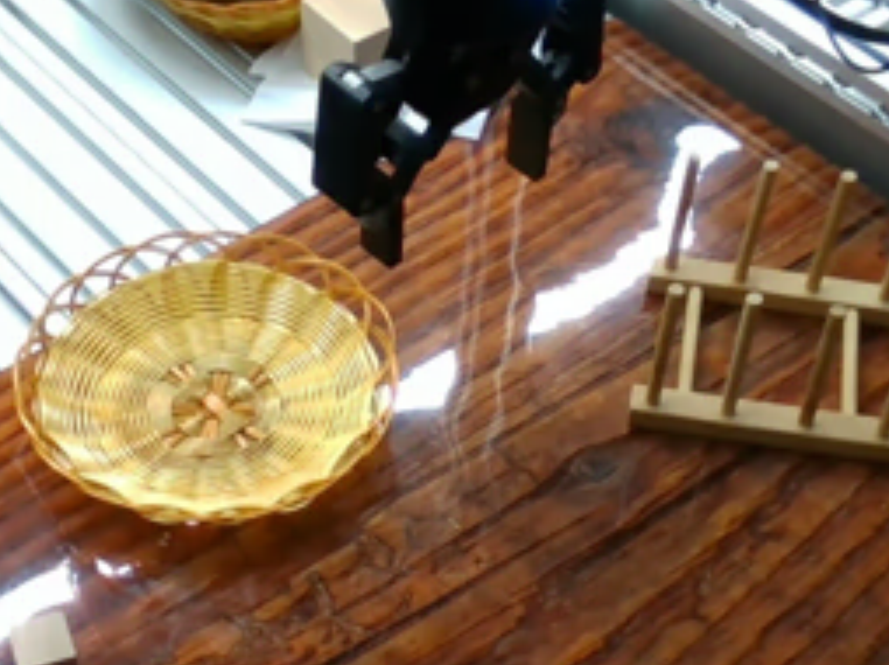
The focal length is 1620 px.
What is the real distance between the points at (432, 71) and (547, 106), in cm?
9.5
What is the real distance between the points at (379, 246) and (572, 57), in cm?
12.4
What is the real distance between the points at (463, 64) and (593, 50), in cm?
8.7
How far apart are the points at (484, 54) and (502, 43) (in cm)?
1.0
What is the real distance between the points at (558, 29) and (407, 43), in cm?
11.1
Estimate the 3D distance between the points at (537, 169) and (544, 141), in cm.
1.8
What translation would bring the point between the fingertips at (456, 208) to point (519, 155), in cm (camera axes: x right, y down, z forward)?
3.0, -2.8, 1.5
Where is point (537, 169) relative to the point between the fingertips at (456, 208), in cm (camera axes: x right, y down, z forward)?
3.8, -2.0, 1.1
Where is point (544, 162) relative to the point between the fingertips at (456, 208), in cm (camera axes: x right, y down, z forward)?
4.1, -2.2, 0.6
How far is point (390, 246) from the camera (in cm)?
71.1
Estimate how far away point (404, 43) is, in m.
0.64
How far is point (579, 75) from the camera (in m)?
0.73
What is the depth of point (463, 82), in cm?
65.6
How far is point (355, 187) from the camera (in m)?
0.66
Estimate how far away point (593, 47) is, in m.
0.71
